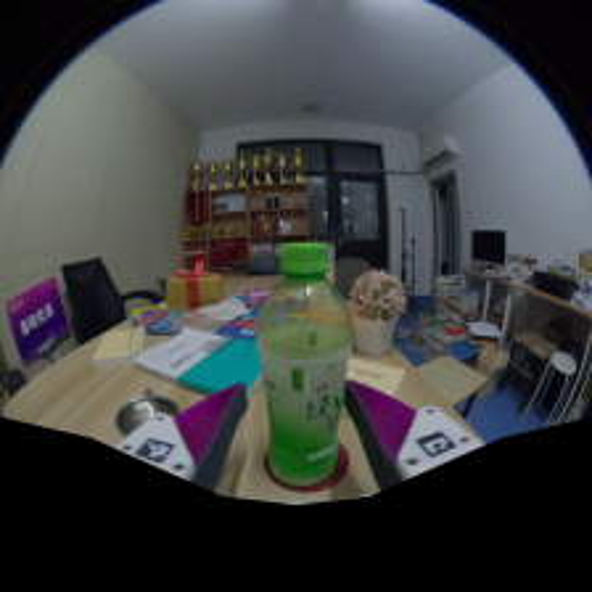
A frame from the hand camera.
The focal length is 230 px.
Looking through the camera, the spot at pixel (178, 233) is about 114 inches away.
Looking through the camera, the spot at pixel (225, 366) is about 14 inches away.
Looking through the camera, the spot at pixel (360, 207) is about 129 inches away.
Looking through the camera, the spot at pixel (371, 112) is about 98 inches away.
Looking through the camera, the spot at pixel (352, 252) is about 134 inches away.
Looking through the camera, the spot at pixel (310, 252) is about 4 inches away.
